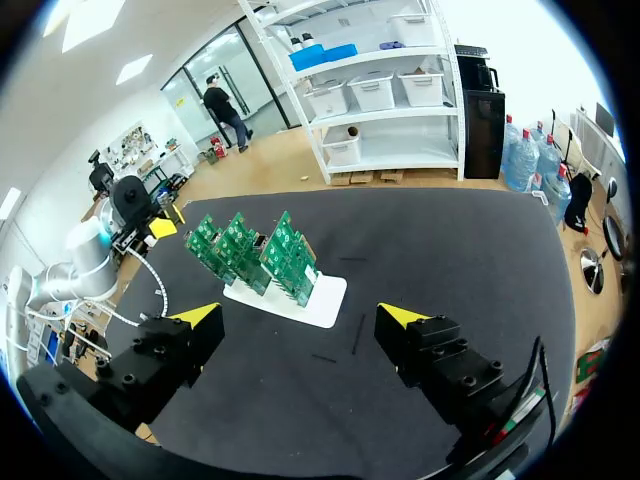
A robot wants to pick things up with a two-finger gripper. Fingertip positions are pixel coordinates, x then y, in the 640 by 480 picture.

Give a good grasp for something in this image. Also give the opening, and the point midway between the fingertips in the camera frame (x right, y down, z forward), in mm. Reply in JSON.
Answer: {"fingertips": [[270, 282], [297, 225]], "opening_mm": 77, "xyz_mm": [-24, 21, 228]}

